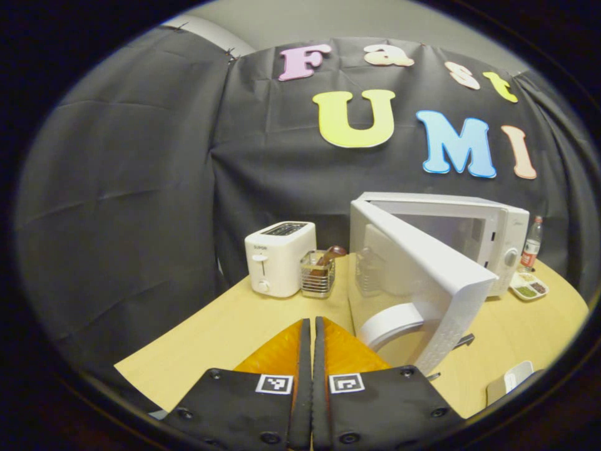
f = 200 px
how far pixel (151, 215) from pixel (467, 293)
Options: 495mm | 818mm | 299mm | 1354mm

818mm

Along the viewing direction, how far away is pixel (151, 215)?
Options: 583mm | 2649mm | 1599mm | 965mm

583mm

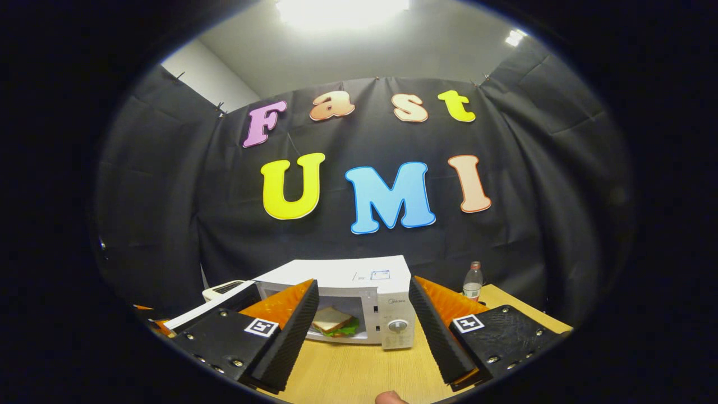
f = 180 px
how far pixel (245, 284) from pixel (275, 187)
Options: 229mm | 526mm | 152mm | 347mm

526mm

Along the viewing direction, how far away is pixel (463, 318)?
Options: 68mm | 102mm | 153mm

68mm

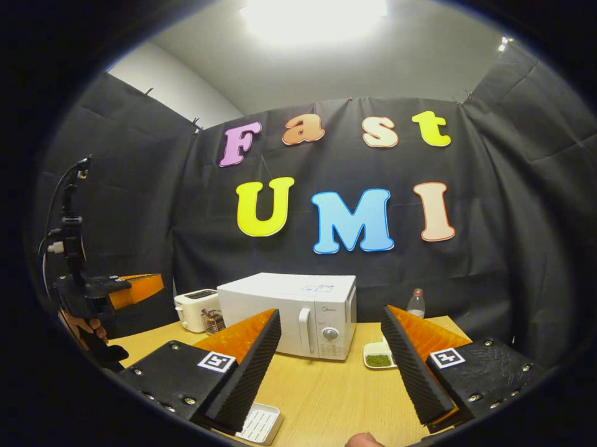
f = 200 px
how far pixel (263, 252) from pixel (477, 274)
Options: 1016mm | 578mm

1016mm

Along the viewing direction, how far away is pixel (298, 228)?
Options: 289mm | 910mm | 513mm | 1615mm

910mm

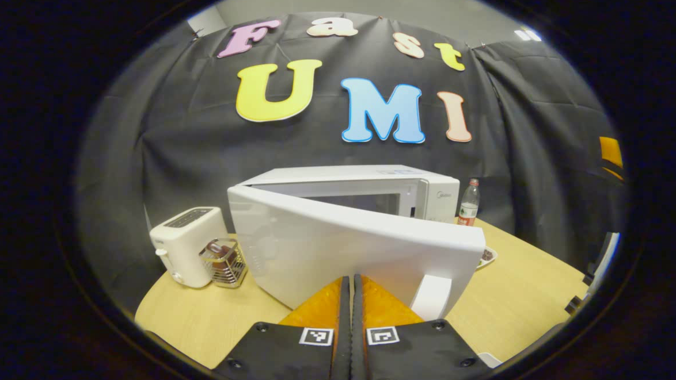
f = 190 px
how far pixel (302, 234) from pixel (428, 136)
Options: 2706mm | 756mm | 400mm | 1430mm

756mm

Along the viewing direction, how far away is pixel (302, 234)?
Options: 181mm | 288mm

181mm

